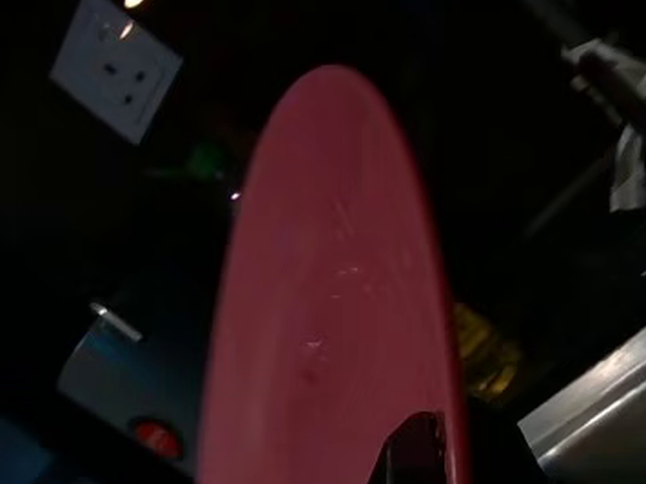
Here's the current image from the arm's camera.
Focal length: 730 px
1. Quick one: is the wall socket under 17 cm wide? Format: JSON
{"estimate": true}
2. Depth of the wall socket from the viewer? Report lengths in cm. A rough figure will do. Format: JSON
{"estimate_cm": 53}
